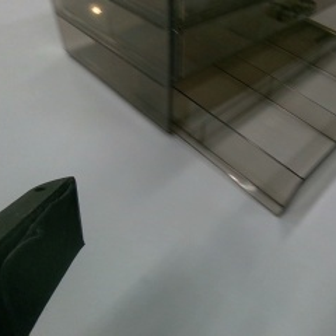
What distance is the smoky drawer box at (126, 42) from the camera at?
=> 18.3 cm.
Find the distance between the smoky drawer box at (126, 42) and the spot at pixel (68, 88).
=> 5.9 cm.
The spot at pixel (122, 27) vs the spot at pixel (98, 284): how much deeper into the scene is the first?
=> 4.2 cm.
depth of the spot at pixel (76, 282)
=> 13.6 cm.
